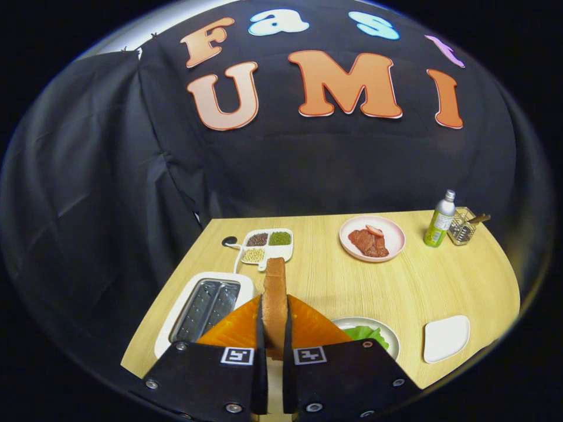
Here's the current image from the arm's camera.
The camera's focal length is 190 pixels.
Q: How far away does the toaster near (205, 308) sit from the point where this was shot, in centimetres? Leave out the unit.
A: 22.9
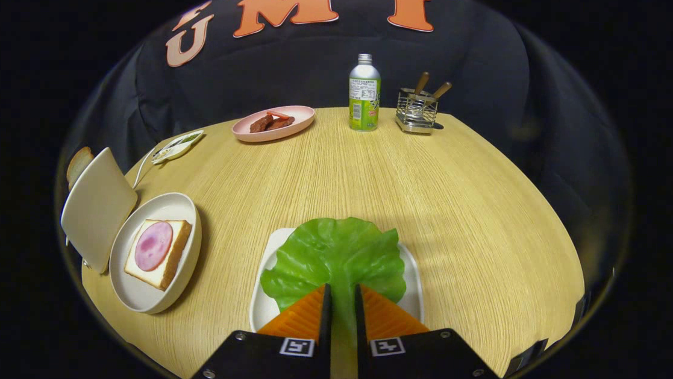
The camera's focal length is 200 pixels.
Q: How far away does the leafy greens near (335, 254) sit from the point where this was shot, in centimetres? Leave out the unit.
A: 15.4
